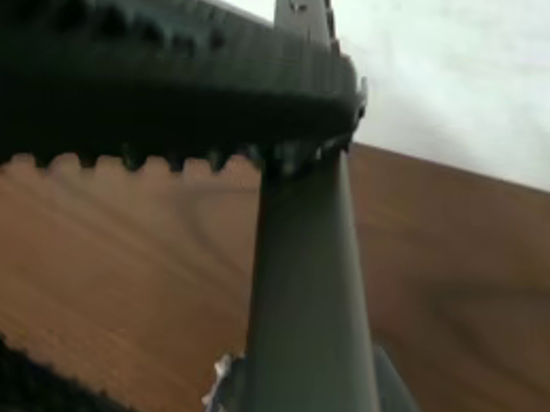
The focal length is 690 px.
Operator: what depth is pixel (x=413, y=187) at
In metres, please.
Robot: 0.462 meters
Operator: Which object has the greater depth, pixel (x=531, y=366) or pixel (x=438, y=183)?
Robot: pixel (x=438, y=183)
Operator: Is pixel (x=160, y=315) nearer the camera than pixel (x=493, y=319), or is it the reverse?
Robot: pixel (x=493, y=319)
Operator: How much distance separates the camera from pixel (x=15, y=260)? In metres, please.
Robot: 0.510 meters
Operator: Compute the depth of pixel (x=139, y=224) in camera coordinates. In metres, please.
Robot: 0.506 meters
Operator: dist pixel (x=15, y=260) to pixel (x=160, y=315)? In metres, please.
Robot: 0.144 meters
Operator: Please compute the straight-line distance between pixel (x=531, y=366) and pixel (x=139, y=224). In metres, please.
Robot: 0.286 meters
